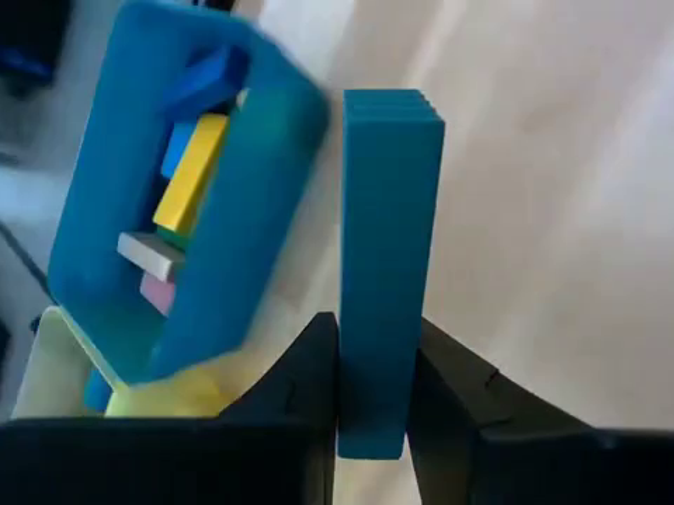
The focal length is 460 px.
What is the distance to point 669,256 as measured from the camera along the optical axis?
0.167m

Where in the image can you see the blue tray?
(197, 211)

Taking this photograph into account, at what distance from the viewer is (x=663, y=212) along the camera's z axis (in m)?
0.168

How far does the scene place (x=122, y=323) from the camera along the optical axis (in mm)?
282

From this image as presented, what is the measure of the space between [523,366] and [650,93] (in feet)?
0.375

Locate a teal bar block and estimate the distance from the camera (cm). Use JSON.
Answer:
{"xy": [389, 267], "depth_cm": 7.3}

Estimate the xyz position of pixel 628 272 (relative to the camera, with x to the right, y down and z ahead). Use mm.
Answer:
(108, 8, 173)

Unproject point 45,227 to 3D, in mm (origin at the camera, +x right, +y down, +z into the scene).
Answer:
(-1583, -133, 2371)

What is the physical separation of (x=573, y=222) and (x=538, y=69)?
6.6cm

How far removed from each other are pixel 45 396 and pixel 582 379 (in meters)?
0.338

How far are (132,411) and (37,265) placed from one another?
268.4cm

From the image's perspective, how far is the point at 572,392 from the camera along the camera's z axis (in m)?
0.181

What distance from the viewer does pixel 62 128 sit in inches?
90.18

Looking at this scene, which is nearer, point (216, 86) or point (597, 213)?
point (597, 213)

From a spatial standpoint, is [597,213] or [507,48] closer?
[597,213]

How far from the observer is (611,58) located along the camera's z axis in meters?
0.180

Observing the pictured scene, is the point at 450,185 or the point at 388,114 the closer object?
the point at 388,114

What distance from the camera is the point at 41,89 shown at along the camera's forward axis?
8.095 feet

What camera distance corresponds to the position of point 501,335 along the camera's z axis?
0.196 metres
